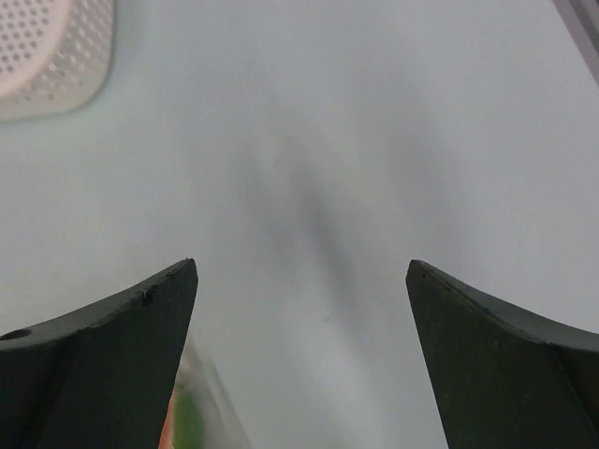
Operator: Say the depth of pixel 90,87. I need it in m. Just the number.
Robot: 0.320
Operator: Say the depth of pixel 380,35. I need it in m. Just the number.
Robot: 0.324
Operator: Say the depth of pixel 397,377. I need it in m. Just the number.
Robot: 0.297
